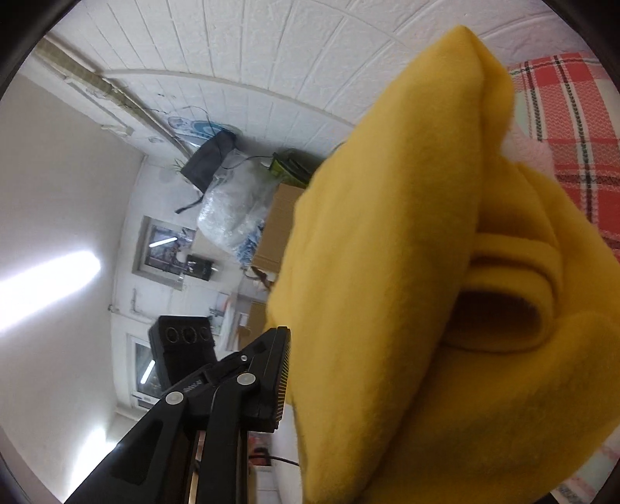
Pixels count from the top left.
Q1. How far off is the spot at x=132, y=260 from the spot at x=199, y=127? Report lengths in m. Number only.
A1. 1.56

Q2. Give the depth of the spot at x=136, y=227 relative to the camera. Report lengths in m. Number only.
A2. 1.68

Q3. The spot at x=297, y=160 closer than 2 m to the lens?
A3. Yep

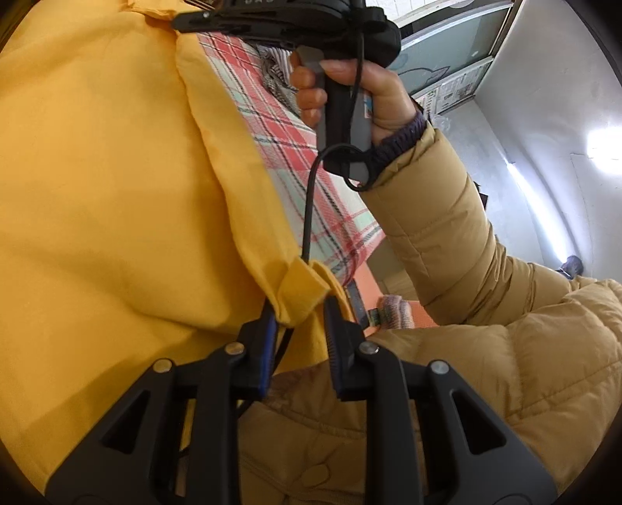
Q4. How far off is the spot at x=135, y=141 from the spot at x=327, y=252? Report lengths in m. Number only.
A4. 0.20

Q5. Give the depth of the spot at x=327, y=252 relative to the camera. Report lengths in m. Number only.
A5. 0.24

Q6. The spot at x=224, y=105 closer than 0.1 m to the lens?
A6. Nope

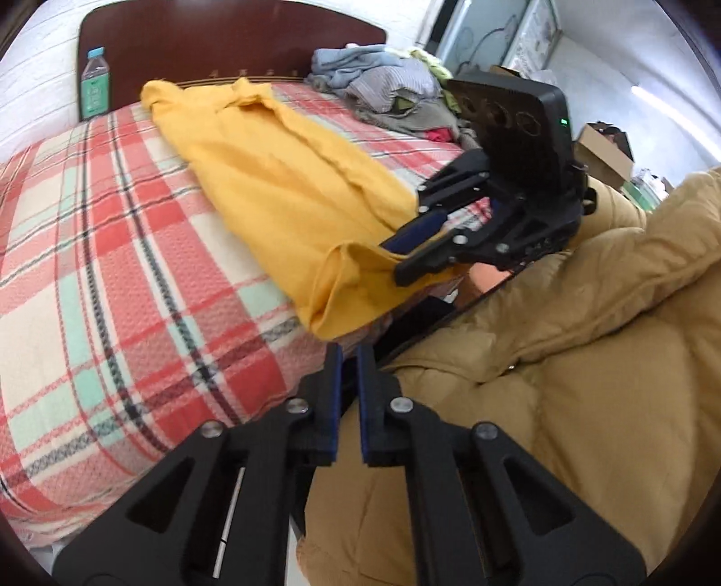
Q7. How far off is the spot at x=406, y=196 from the spot at x=390, y=133? Report lengths in m. Number only.
A7. 0.28

Q8. Give the depth of the spot at x=406, y=196 relative to the camera. Report lengths in m. Number only.
A8. 0.27

Q9. The spot at x=179, y=393 closer than 0.06 m to the lens?
A9. Nope

